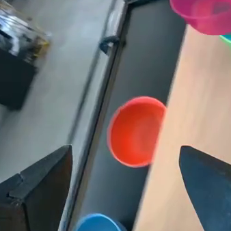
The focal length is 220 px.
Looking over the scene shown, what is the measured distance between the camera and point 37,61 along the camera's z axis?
2.889m

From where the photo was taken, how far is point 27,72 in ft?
8.778

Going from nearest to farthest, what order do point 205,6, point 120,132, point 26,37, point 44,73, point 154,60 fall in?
point 205,6 < point 120,132 < point 154,60 < point 44,73 < point 26,37

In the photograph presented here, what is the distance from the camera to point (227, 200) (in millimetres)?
72

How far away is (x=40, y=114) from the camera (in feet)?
7.827

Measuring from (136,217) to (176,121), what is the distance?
25.4 cm

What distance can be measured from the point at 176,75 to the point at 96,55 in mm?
1909

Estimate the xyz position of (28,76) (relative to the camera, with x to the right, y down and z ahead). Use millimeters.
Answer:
(-1073, -478, 2697)

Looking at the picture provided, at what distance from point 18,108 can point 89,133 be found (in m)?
2.323

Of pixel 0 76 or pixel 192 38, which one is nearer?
pixel 192 38

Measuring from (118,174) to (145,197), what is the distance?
0.222 metres

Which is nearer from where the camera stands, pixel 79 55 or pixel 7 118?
pixel 79 55

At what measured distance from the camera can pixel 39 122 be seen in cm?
234.4

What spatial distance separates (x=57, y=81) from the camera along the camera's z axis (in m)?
2.427

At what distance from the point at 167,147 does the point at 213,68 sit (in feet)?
0.439

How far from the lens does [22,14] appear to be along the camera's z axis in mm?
3738

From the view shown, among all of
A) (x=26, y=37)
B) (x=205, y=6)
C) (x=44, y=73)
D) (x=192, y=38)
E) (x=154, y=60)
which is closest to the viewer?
(x=205, y=6)

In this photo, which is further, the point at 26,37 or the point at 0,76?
the point at 26,37

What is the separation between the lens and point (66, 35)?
2.685m

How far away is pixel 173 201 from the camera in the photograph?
293 millimetres

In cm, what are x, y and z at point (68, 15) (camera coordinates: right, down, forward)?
(-60.6, -129.3, 283.0)

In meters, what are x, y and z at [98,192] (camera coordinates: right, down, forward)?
(-0.044, 0.193, 0.552)

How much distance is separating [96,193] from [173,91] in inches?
13.38
